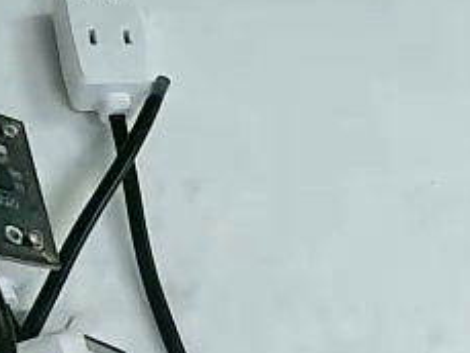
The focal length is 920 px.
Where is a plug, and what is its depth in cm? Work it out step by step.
Position in the image: (99, 23)
Opposite edges: (58, 51), (147, 38)
Size in pixels = sqrt((147 - 58)^2 + (51 - 38)^2) = 90 px
True size: about 3.2 cm
Depth = focal length * true size / size in pixels = 920 * 3.2 / 90 = 32.7 cm
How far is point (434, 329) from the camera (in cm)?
32.0
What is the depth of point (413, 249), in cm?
33.5
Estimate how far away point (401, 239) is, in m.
0.335
